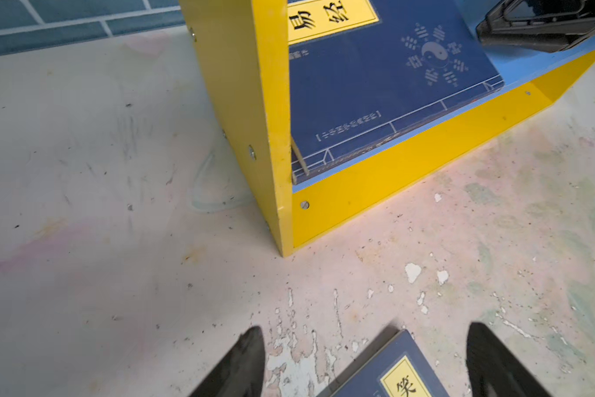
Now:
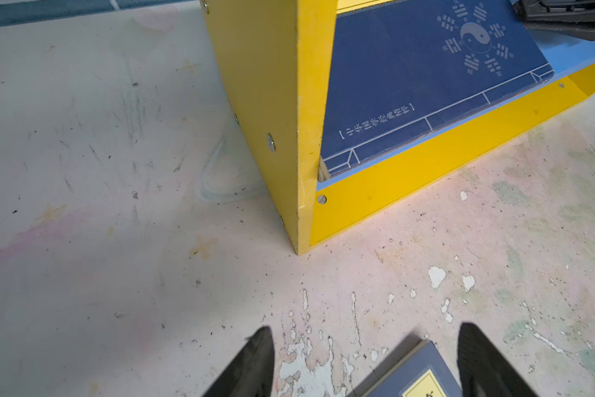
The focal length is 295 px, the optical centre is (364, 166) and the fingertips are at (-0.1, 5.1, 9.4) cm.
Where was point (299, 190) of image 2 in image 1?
[276, 193]
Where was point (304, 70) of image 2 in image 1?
[267, 87]
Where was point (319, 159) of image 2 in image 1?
[292, 163]
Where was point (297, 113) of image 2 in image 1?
[267, 125]
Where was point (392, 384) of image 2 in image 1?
[371, 371]
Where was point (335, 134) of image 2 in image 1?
[312, 137]
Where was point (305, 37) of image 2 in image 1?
[264, 57]
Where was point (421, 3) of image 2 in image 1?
[387, 27]
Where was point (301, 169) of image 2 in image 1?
[276, 174]
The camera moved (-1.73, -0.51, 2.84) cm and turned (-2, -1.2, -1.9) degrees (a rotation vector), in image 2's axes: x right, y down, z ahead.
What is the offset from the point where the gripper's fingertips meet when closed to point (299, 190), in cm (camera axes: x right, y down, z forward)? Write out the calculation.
Same point in image 1: (276, 193)
Lens distortion: small
With the camera's turn undone = (276, 193) rotated by (2, 1.2, 1.9) degrees = (282, 180)
Parallax in x = 282 - 299 = -17 px
Pixels from centre = 282 - 364 = -82 px
Depth = (focal length * move right - pixels from centre * move ahead) / parallax = (295 * (-1.73) - (-82) * 2.84) / (-17) = (-510.35 - (-232.88)) / (-17) = -277.47 / (-17) = 16.3 cm
Right of the camera = (x - centre x) * depth / focal length = (299 - 364) * 16.3 / 295 = -3.6 cm
Down from the camera = (y - centre y) * depth / focal length = (190 - 166) * 16.3 / 295 = 1.3 cm
From the fingertips = (right, down, depth) - fingertips = (-3.6, 1.3, 16.3) - (-0.1, 5.1, 9.4) = (-3.5, -3.8, 6.9) cm
Between the fingers? no
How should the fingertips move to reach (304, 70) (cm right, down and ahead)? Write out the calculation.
Same point in image 1: (267, 87)
Lens distortion: small
With the camera's turn undone = (267, 87) rotated by (2, 1.2, 1.9) degrees = (276, 73)
Parallax in x = 276 - 304 = -28 px
Pixels from centre = 276 - 364 = -88 px
Depth = (focal length * move right - pixels from centre * move ahead) / parallax = (295 * (-1.73) - (-88) * 2.84) / (-28) = (-510.35 - (-249.92)) / (-28) = -260.43 / (-28) = 9.3 cm
Right of the camera ≈ -1.9 cm
Down from the camera ≈ -2.8 cm
From the fingertips = (right, down, depth) - fingertips = (-1.9, -2.8, 9.3) - (-0.1, 5.1, 9.4) = (-1.8, -7.9, -0.1) cm
Between the fingers? no
